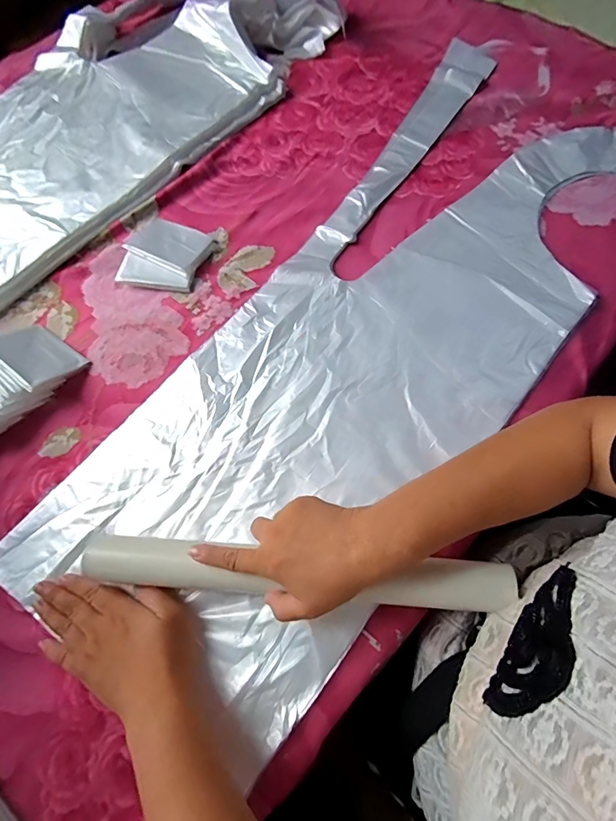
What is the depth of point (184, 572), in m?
0.325
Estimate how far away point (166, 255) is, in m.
0.488
